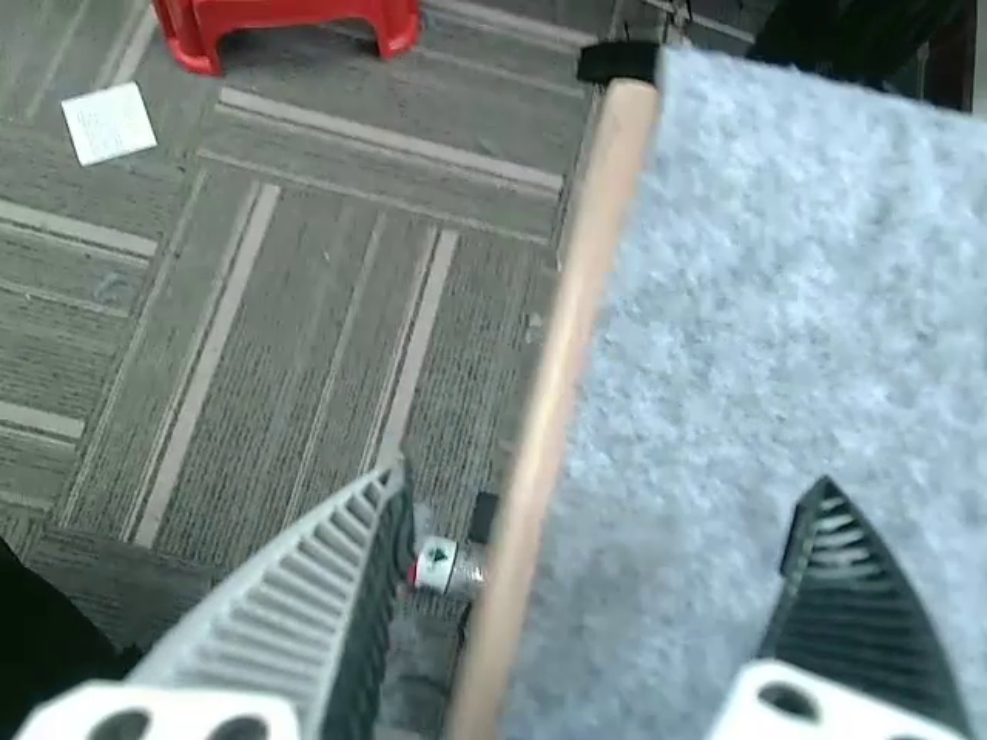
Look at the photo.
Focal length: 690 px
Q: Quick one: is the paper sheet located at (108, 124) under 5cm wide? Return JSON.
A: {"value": false}
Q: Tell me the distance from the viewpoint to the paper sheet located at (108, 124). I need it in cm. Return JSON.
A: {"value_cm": 94.2}
